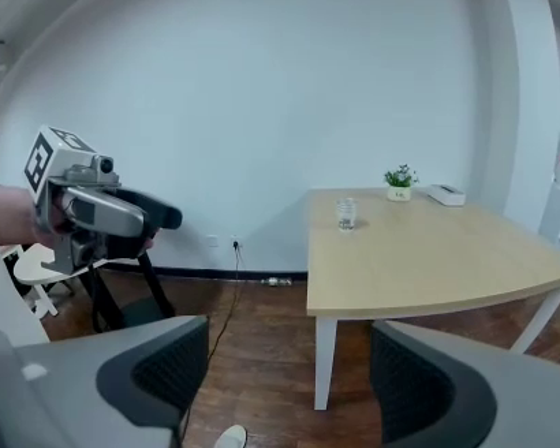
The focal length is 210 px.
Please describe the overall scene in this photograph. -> The photograph shows a room with pale walls and a dark wood-look floor, in which a light wood-topped table with white legs holds a clear glass, a small potted plant and a pale box-like object. On the left, a hand or arm is visible with a second gripper device bearing a black-and-white marker. Two dark-tipped gripper fingers occupy the lower foreground.
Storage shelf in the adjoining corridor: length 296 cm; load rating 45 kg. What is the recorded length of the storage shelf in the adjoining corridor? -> The recorded length of the storage shelf is 296 cm.
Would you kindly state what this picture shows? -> The picture shows a gripper's view of an indoor room containing a light-coloured table with a few items on it, while another gripper device appears on the left.
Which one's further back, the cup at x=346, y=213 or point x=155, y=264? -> Between point x=155, y=264 and the cup at x=346, y=213, the one that lies farther from the camera is point x=155, y=264.
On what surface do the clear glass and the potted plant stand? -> A light wood-topped table.
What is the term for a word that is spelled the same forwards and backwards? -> Such a word is called a palindrome.
